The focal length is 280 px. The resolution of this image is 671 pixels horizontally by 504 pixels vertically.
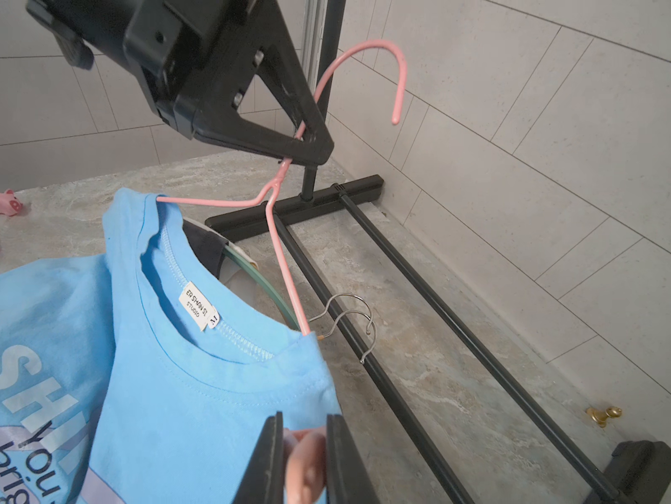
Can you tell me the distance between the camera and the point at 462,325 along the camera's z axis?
0.45 metres

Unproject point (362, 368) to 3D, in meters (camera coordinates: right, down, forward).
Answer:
(0.035, 0.153, 0.395)

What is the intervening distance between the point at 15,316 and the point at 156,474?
0.558ft

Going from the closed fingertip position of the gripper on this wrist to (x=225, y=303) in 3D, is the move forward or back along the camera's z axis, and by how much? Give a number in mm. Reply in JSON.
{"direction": "forward", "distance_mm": 102}

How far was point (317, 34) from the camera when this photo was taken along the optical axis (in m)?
0.65

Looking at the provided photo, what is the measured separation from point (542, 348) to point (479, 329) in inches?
3.50

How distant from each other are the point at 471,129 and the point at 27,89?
0.73 meters

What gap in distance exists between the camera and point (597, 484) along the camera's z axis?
13.38 inches

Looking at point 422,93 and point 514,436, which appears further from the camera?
point 422,93

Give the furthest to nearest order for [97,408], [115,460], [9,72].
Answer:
[9,72]
[97,408]
[115,460]

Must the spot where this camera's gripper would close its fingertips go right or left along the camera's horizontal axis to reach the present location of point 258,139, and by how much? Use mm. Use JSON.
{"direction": "left", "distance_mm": 36}

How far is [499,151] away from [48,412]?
564 millimetres

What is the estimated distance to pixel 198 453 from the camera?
162mm

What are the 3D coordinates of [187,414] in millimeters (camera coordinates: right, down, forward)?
(-98, 100, 171)

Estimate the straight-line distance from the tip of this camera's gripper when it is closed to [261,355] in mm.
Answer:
94

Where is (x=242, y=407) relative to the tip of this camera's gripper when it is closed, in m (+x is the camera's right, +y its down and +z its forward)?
(-0.048, 0.034, 0.072)

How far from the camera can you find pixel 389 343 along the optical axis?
0.43 meters

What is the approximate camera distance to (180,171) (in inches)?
23.10

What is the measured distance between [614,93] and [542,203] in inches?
4.84

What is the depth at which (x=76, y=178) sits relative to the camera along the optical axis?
0.55 metres

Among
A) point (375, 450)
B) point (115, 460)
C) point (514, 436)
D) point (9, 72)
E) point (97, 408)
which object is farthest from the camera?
point (9, 72)

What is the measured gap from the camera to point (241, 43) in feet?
0.47

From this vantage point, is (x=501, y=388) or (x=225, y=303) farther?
(x=501, y=388)

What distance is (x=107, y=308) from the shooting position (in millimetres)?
241

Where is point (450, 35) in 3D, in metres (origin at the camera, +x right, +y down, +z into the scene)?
(0.160, -0.288, 0.444)

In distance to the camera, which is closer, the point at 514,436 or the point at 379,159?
the point at 514,436

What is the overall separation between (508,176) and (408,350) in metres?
0.28
